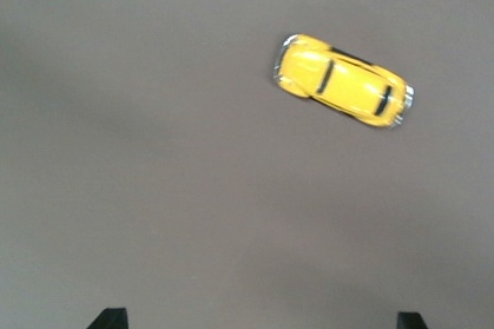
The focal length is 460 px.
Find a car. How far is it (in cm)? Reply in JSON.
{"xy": [342, 83], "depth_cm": 34.8}
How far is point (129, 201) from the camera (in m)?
0.414
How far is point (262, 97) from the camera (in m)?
0.387
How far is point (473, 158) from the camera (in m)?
0.389
